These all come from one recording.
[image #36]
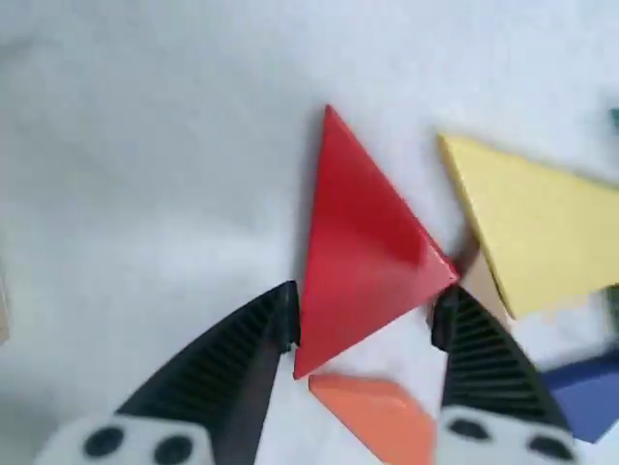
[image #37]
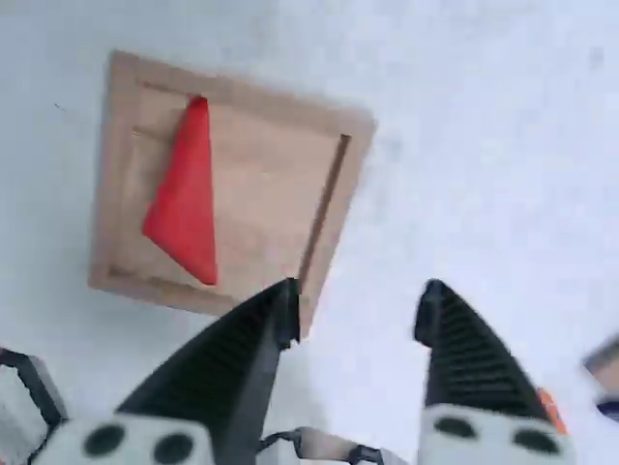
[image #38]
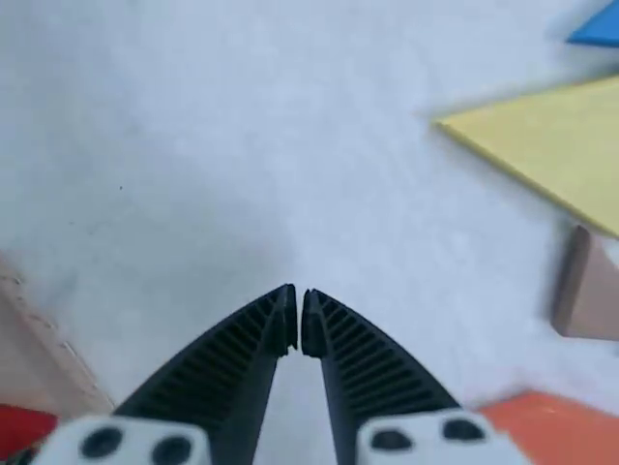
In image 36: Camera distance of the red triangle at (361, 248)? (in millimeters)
Approximately 127 mm.
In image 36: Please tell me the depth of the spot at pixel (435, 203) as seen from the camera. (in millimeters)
Approximately 134 mm.
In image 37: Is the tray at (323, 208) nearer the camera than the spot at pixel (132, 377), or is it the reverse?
The tray at (323, 208).
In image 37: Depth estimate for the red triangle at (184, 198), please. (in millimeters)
Approximately 192 mm.
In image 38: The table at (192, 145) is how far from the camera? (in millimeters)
Approximately 131 mm.
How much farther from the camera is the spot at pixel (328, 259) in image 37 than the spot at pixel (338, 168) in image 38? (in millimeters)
87 mm.
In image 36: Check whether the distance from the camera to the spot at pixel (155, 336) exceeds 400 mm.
No.
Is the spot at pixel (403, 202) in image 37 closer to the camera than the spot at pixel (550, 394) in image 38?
No.
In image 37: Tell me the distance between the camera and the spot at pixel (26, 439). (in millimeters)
Approximately 257 mm.
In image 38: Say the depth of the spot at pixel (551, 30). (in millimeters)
Approximately 114 mm.
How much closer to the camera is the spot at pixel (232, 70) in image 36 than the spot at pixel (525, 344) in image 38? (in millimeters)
26 mm.
